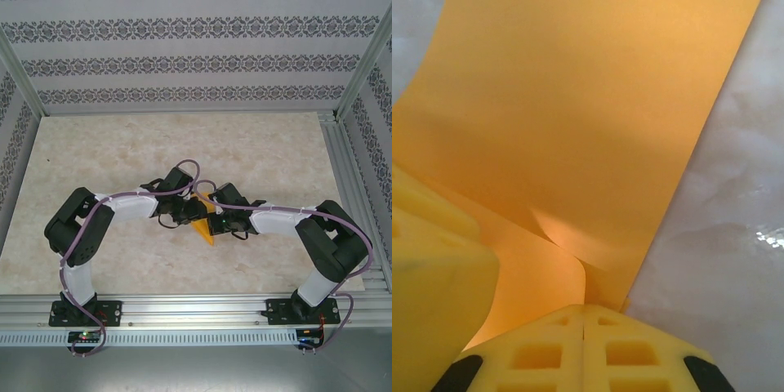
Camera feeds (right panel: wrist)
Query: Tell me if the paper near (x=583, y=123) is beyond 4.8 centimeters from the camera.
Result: Yes
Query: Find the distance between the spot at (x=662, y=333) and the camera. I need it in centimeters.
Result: Roughly 7.2 centimeters
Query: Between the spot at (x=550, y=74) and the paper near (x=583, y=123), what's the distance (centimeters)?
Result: Roughly 1.8 centimeters
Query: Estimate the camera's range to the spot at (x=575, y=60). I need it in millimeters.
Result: Roughly 94 millimeters
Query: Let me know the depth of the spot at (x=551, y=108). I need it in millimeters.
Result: Roughly 95 millimeters
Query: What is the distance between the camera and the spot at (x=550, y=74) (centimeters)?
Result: Roughly 9.6 centimeters
